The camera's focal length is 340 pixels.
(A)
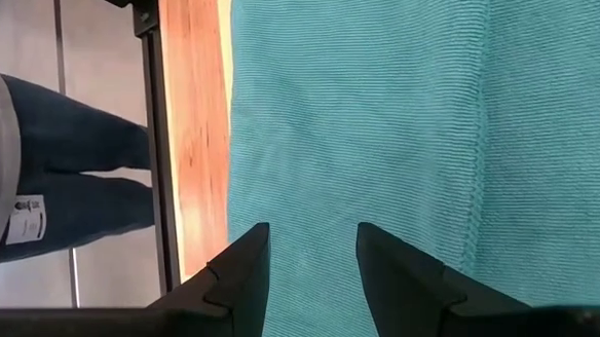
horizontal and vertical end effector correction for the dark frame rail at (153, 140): 99 mm left / 2 mm up
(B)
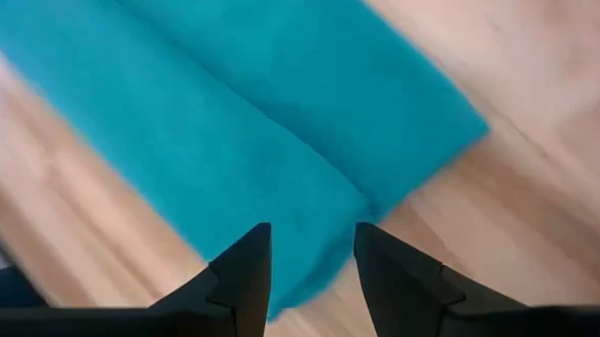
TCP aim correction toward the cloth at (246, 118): 34 mm left / 19 mm up
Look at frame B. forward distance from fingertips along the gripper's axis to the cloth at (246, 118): 110 mm
